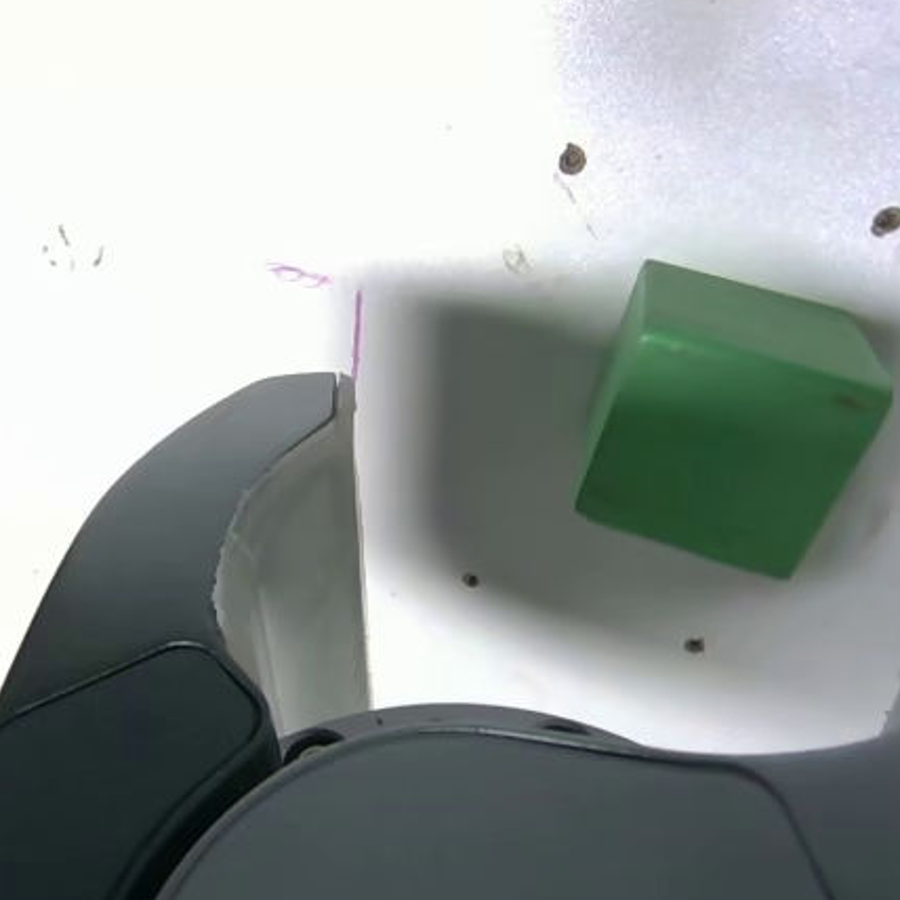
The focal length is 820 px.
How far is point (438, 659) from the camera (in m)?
0.23
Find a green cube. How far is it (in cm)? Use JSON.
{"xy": [745, 396], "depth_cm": 13.6}
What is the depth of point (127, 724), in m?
0.07
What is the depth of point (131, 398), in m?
0.23
